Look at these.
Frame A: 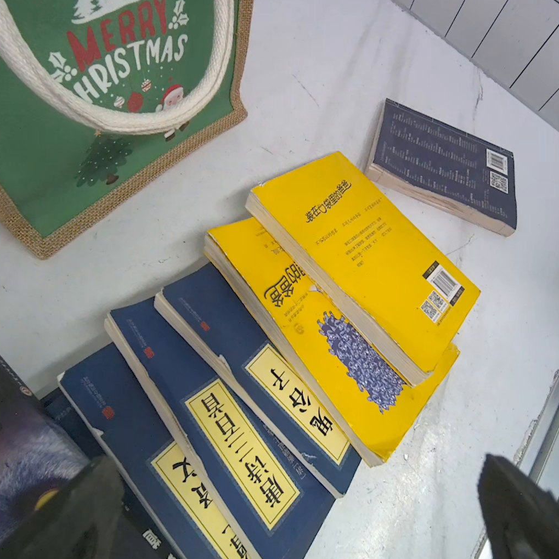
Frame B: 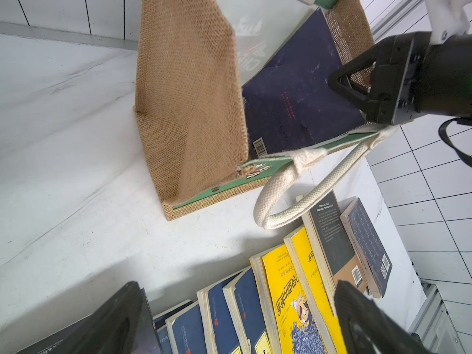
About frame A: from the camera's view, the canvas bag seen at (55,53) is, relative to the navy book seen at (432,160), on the left.
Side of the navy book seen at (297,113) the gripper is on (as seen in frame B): left
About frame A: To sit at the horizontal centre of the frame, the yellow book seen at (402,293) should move left.
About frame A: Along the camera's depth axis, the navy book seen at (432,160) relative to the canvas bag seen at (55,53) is farther.
